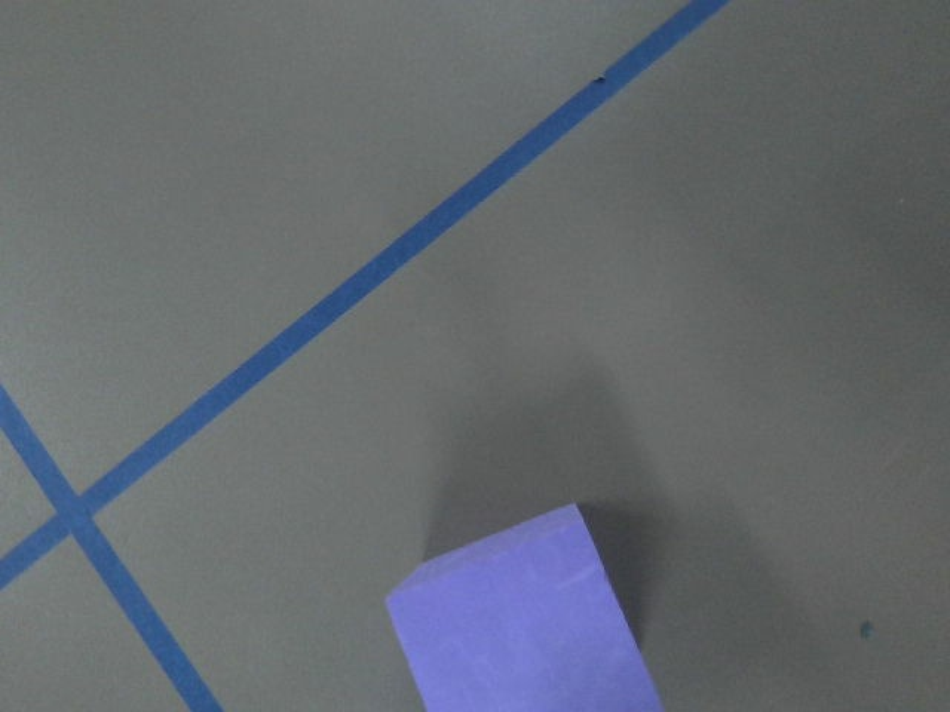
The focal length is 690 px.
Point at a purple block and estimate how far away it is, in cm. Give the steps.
Location: (509, 623)
Edge pixels: (418, 686), (618, 607)
Size in pixels = sqrt((618 - 418)^2 + (686 - 607)^2) = 215 px
True size ≈ 5.9 cm
Distance from the camera = focal length * true size / size in pixels = 690 * 5.9 / 215 = 18.9 cm
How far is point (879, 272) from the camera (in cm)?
25.4
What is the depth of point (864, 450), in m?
0.248
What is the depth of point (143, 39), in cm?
29.2
